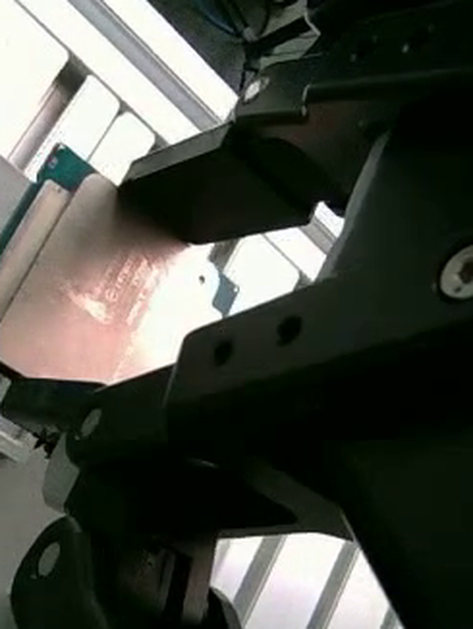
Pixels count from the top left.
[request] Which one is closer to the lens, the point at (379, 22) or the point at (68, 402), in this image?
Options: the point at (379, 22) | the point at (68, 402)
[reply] the point at (379, 22)
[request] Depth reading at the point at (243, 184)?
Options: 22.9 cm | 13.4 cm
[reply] 13.4 cm
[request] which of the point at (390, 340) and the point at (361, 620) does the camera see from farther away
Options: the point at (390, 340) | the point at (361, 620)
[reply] the point at (361, 620)
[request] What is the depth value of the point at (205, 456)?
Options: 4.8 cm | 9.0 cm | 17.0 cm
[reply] 9.0 cm
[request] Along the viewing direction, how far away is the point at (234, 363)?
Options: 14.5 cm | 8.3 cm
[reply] 8.3 cm
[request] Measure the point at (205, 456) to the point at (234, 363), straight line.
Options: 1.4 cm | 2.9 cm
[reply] 1.4 cm
